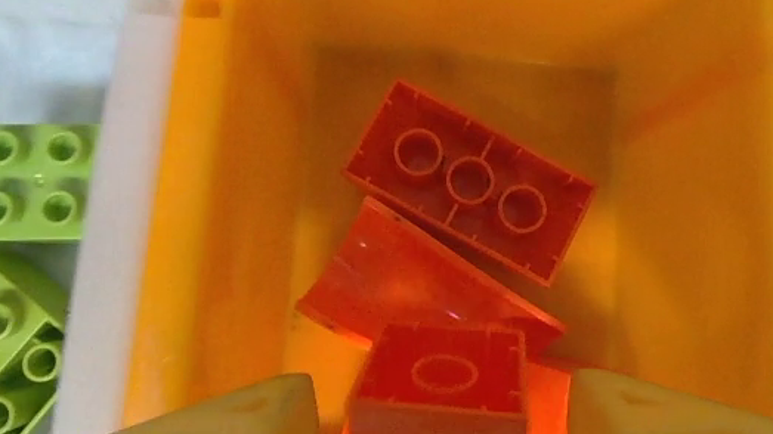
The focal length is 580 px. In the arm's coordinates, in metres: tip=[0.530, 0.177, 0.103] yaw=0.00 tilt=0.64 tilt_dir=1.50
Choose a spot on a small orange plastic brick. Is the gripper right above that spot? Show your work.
Small orange plastic brick: pixel (439, 394)
Going straight down, the gripper lands at: (439, 387)
Error right in the picture ≈ 0.000 m
Error up in the picture ≈ -0.002 m
Picture right, in the arm's axes = (cos(yaw), sin(yaw)) = (cos(0.00), sin(0.00)) = (1.000, 0.000)
Picture up, in the arm's axes = (-sin(yaw), cos(yaw)) = (0.000, 1.000)
Move = error right * picture right + error up * picture up = 0.000 * (1.000, 0.000) + (-0.002) * (0.000, 1.000) = (0.000, -0.002) m
Target = tip + move = (0.530, 0.177) + (0.000, -0.002) = (0.530, 0.175) m
Distance to move = sqrt(0.000^2 + (-0.002)^2) = 0.002 m
Lined up (within 0.02 m)? 0.002 < 0.02, so yes
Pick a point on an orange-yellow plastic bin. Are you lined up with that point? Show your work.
Orange-yellow plastic bin: pixel (698, 121)
Going straight down, the gripper lands at: (439, 387)
Error right in the picture ≈ 0.061 m
Error up in the picture ≈ 0.054 m
Picture right, in the arm's axes = (cos(yaw), sin(yaw)) = (cos(0.00), sin(0.00)) = (1.000, 0.000)
Picture up, in the arm's axes = (-sin(yaw), cos(yaw)) = (0.000, 1.000)
Move = error right * picture right + error up * picture up = 0.061 * (1.000, 0.000) + 0.054 * (0.000, 1.000) = (0.061, 0.054) m
Target = tip + move = (0.530, 0.177) + (0.061, 0.054) = (0.591, 0.231) m
Distance to move = sqrt(0.061^2 + 0.054^2) = 0.081 m
Lined up (within 0.02 m)? 0.081 >= 0.02, so no
